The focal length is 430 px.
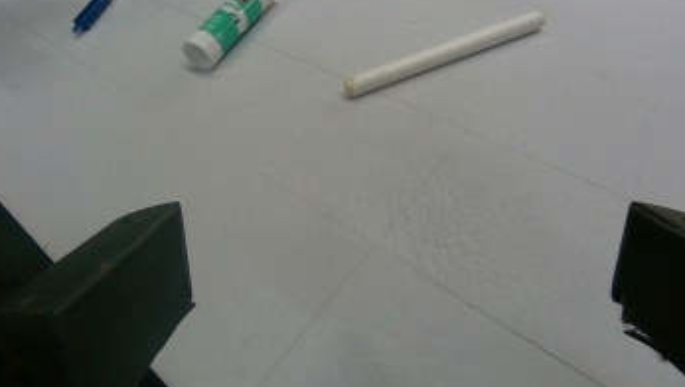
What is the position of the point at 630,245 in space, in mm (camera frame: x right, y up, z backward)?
(58, -11, -84)

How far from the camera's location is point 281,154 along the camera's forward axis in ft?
0.87

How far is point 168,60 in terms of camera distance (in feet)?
1.12

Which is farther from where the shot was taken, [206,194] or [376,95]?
[376,95]

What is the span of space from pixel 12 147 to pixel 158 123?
10.7 centimetres

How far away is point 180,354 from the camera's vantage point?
0.20 metres

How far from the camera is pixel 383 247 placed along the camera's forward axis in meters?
0.22

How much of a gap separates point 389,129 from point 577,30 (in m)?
0.16

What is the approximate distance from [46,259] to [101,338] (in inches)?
9.08

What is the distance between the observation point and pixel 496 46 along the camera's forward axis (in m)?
0.29

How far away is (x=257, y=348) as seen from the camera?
0.648 ft

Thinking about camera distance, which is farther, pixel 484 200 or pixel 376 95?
pixel 376 95

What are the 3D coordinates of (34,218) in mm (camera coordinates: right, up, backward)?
(-186, -15, -266)

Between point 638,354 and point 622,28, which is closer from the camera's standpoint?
point 638,354

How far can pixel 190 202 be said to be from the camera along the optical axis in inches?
10.00

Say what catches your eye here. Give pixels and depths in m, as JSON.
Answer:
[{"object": "glue stick", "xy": [229, 20], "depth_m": 0.324}, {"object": "white stick", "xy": [447, 56], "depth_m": 0.283}]

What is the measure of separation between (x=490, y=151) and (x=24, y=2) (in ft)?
1.54

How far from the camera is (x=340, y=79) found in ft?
0.97
